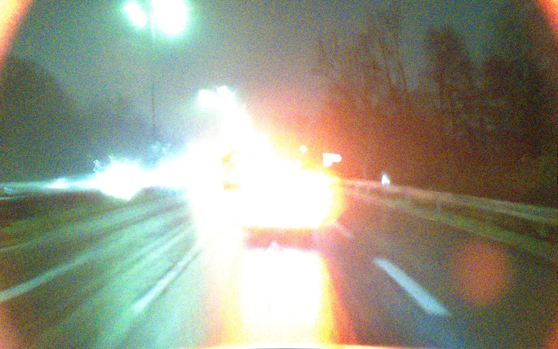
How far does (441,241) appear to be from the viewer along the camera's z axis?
1038 centimetres

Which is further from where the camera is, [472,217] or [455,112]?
[455,112]

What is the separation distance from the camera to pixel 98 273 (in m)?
6.74

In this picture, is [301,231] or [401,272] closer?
[401,272]

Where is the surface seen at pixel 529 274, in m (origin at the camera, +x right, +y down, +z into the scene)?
(3.76, 1.50, 7.19)

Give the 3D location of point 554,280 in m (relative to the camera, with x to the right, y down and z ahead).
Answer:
(3.89, 1.49, 6.75)

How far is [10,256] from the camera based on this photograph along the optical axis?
26.3 feet

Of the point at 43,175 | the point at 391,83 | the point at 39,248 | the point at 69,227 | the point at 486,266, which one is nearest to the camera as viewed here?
the point at 486,266

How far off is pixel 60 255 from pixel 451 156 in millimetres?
27694

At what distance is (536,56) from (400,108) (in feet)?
85.5

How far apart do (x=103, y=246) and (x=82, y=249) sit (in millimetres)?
472

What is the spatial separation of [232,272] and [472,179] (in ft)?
55.4

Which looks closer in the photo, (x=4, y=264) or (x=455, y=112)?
(x=4, y=264)

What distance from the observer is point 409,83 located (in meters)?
36.4

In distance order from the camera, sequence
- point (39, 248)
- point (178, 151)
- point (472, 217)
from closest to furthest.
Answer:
point (39, 248) < point (472, 217) < point (178, 151)

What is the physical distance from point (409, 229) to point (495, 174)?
9.03m

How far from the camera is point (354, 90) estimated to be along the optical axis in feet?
116

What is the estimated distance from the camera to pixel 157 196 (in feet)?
78.0

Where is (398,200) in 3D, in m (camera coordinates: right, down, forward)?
(5.48, 1.30, 22.33)

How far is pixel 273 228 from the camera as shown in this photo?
970 centimetres

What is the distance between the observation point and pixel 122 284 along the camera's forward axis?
613 centimetres

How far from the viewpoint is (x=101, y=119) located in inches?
2101

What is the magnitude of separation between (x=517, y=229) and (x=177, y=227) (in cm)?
928
